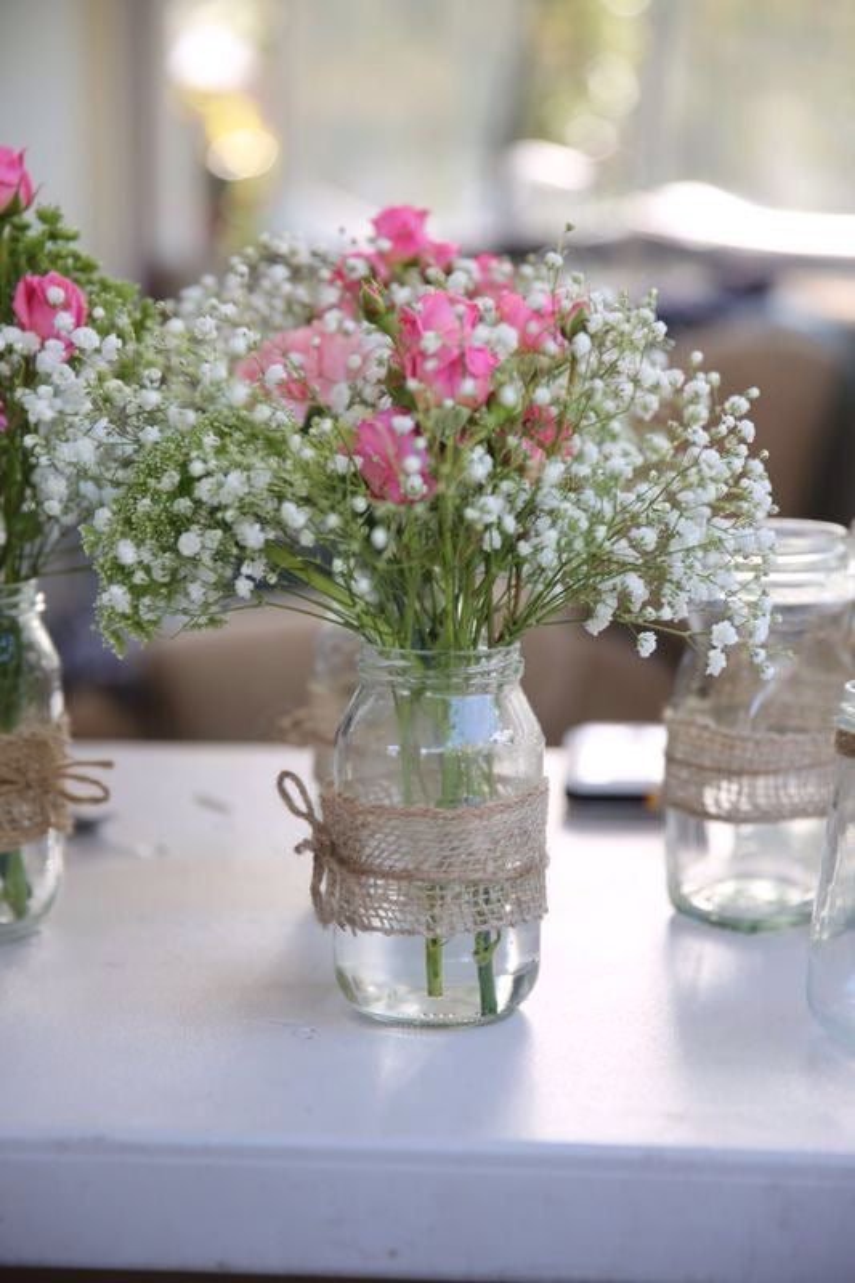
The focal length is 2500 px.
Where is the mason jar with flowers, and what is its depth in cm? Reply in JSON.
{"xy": [424, 554], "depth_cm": 95.5}
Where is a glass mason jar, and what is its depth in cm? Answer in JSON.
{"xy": [761, 746], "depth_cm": 111.0}
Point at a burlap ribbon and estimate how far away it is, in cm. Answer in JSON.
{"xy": [424, 862], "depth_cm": 98.3}
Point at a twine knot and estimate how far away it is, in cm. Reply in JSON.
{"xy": [308, 842], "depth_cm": 102.5}
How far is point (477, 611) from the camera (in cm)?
98.3
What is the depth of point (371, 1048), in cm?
99.6
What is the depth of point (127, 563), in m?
0.935
